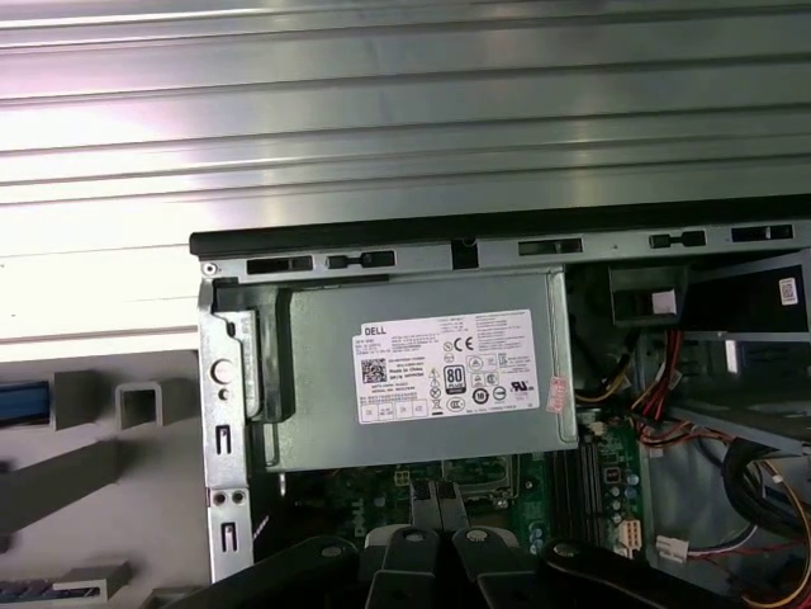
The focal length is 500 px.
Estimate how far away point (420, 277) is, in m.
0.21
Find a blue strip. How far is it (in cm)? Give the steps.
Pixel: (22, 401)
Edges: (23, 384), (26, 424)
Size in pixels = sqrt((26 - 23)**2 + (424 - 384)**2) = 40 px
Real size ~ 2.6 cm
Distance = focal length * real size / size in pixels = 500 * 2.6 / 40 = 32.5 cm
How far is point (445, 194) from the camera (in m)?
0.38
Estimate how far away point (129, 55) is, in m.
0.38
